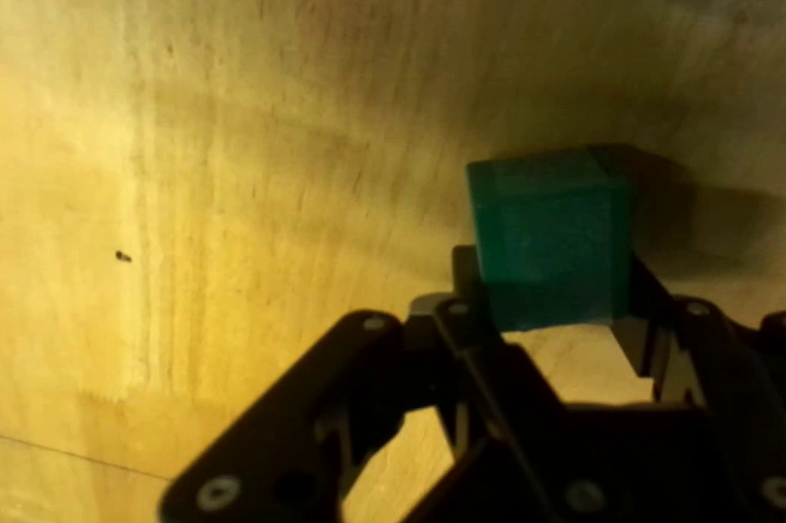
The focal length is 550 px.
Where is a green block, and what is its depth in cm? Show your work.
Location: (555, 241)
Endpoints: (477, 249), (631, 233)
Span in the image = sqrt((631 - 477)^2 + (249 - 233)^2) = 155 px
Actual span ≈ 3.9 cm
Distance = focal length * actual span / span in the image = 550 * 3.9 / 155 = 13.8 cm
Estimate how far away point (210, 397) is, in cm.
25.1
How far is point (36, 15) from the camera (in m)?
0.17
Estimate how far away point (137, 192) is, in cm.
19.5
